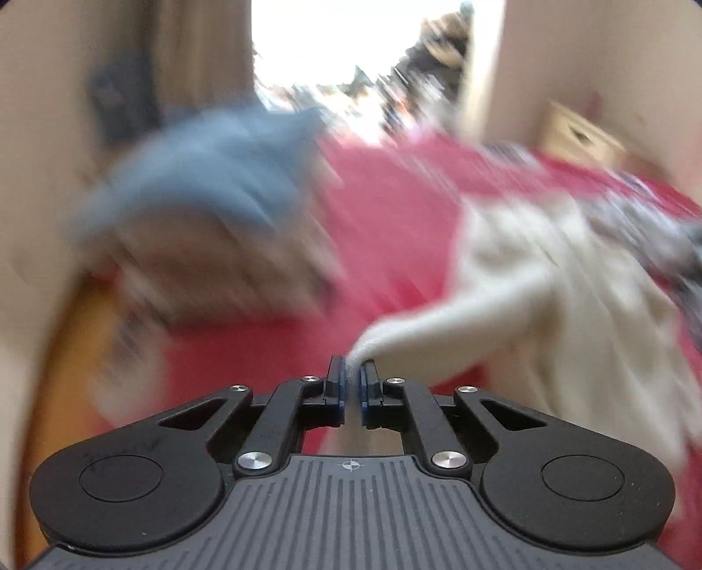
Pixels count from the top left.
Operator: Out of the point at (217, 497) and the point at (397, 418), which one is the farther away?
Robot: The point at (397, 418).
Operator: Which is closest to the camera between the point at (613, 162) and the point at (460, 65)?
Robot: The point at (613, 162).
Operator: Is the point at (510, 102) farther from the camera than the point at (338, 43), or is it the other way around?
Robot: The point at (338, 43).
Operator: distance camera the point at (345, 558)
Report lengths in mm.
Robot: 37 mm.
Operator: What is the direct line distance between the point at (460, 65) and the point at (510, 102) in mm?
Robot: 457 mm.
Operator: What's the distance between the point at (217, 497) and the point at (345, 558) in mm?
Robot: 26 mm.
